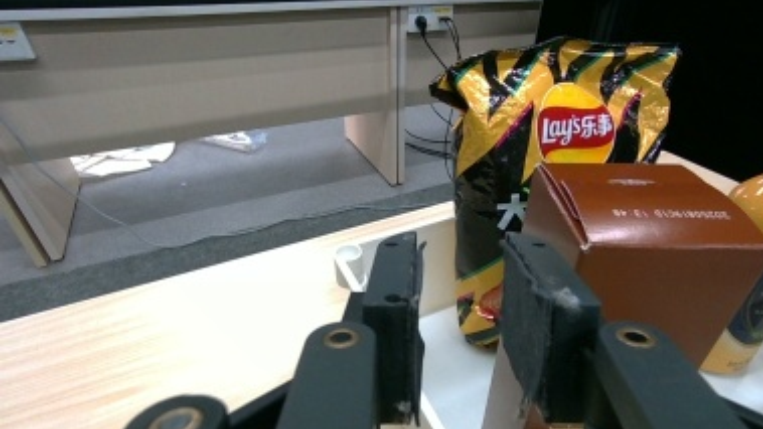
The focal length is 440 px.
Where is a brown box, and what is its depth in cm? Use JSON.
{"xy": [667, 252], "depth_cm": 11.6}
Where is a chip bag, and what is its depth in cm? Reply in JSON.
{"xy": [560, 101], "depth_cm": 25.3}
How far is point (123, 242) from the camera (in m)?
1.412
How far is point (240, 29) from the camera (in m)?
1.253
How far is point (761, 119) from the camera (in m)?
0.995
